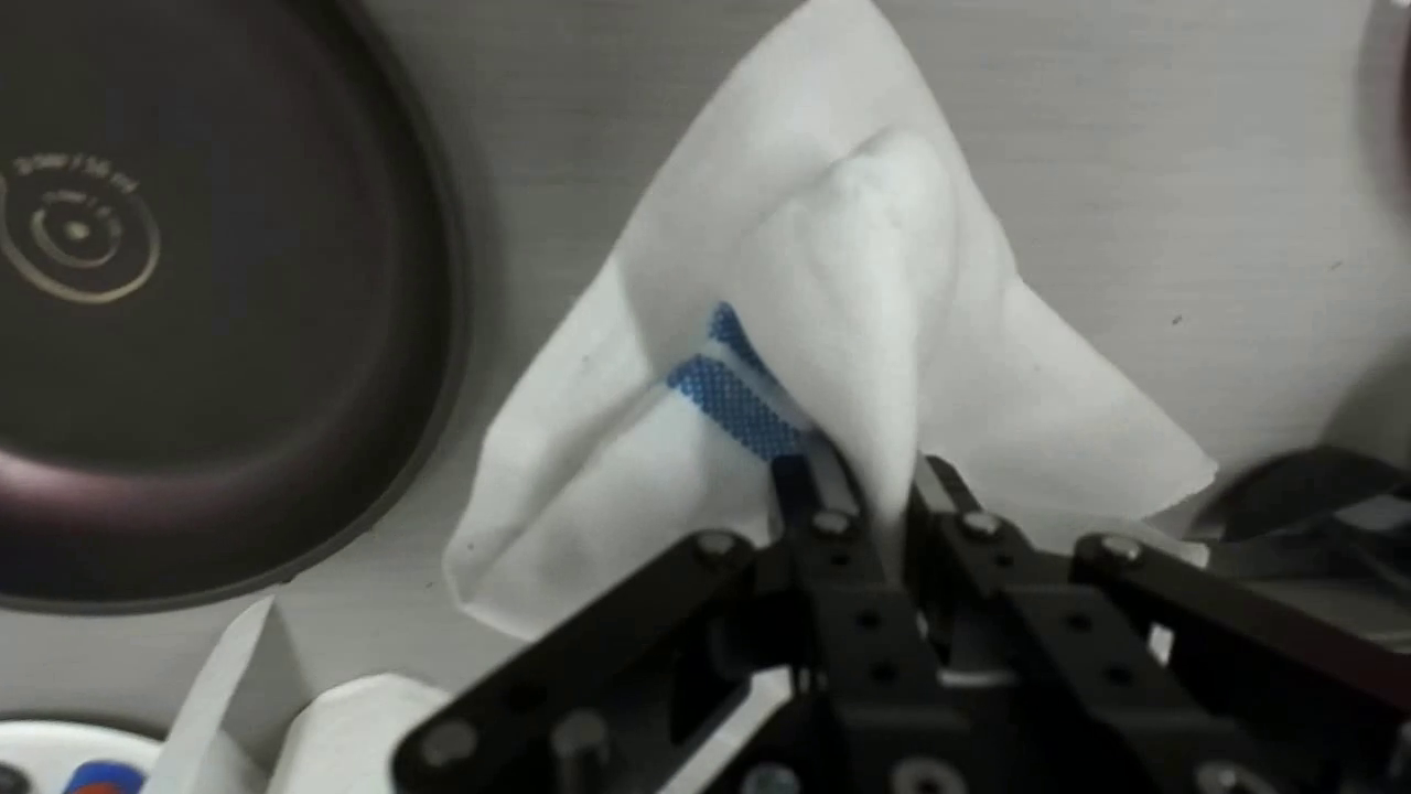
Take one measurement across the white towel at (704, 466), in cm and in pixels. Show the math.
Real span ≈ 13.6 cm
Edges: (491, 624), (1007, 243)
Apparent span = sqrt((1007 - 491)^2 + (624 - 243)^2) = 641 px
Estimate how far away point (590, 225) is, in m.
0.353
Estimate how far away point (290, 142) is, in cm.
32.5
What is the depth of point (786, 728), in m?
0.091
